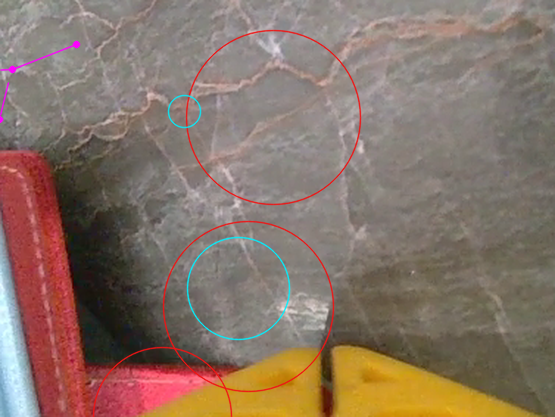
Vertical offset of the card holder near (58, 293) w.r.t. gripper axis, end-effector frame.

Up 0.013 m.

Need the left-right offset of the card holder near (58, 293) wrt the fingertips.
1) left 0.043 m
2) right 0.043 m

1)

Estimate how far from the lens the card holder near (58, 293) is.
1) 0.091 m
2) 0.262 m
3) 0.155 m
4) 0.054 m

1)

